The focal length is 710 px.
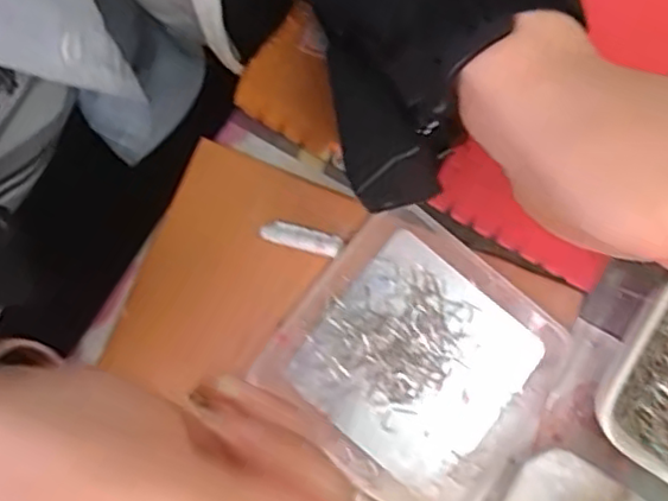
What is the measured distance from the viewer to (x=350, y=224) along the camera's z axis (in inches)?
12.74

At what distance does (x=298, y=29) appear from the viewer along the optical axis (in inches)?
12.74

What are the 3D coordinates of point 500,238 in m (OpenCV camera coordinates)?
(0.072, -0.006, 0.303)

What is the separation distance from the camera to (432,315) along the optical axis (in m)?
0.318

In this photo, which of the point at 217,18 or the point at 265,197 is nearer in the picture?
the point at 217,18

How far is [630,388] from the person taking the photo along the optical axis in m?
0.307

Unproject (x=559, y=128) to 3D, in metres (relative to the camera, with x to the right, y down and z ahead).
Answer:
(0.066, -0.035, 0.200)

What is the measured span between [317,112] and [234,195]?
5.3cm

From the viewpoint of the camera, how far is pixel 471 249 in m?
0.319

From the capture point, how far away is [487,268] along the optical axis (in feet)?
1.042

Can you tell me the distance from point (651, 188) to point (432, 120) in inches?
3.45

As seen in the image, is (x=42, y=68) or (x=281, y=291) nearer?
(x=42, y=68)

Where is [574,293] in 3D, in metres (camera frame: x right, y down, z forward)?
(0.110, 0.019, 0.319)

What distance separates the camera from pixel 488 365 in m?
0.317

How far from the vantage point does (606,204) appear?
0.636ft

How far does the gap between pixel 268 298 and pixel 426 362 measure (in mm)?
75

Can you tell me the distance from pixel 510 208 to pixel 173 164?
21.9 cm

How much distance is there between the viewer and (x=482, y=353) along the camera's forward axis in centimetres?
31.7

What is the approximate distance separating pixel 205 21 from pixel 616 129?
0.171 meters

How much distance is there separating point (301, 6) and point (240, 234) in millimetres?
108

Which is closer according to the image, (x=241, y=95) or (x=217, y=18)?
(x=217, y=18)
